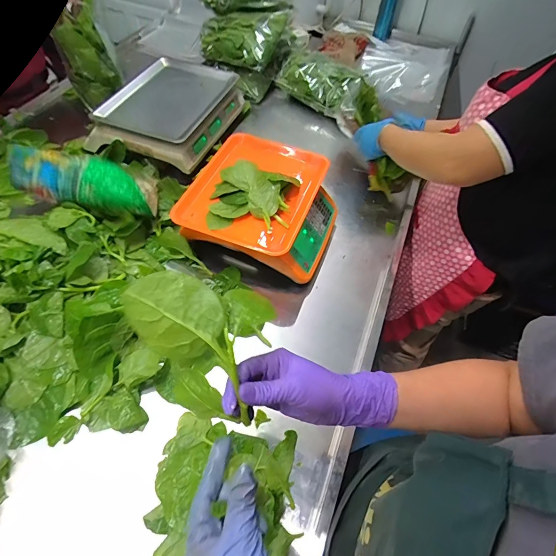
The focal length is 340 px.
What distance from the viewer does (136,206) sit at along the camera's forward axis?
65.2 centimetres

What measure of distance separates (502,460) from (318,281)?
49.4 centimetres

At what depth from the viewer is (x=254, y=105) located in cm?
100.9

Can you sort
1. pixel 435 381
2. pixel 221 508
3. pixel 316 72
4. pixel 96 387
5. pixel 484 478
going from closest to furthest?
pixel 484 478, pixel 221 508, pixel 435 381, pixel 96 387, pixel 316 72

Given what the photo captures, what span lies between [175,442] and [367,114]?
0.78 meters

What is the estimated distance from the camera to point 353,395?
1.077 ft

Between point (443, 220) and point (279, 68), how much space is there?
2.285 ft

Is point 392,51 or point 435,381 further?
point 392,51

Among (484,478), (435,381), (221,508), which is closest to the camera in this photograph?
(484,478)

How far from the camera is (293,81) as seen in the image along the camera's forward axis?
0.99 m

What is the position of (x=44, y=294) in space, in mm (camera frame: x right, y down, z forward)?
(-384, 28, 563)

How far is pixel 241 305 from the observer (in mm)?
311

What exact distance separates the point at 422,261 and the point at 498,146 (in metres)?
0.34

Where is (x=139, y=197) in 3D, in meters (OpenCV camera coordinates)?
(-0.260, -0.152, 0.645)

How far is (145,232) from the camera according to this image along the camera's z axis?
720 mm

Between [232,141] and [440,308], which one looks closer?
[232,141]

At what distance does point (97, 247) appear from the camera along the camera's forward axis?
63.8 cm

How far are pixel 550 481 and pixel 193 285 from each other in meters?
0.27

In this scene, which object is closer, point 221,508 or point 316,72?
point 221,508

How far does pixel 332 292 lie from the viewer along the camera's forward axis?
2.265 feet

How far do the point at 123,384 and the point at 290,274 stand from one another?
0.34 m

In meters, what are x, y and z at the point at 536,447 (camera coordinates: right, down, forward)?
(0.158, 0.103, 0.208)

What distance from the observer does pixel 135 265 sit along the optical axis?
646 mm
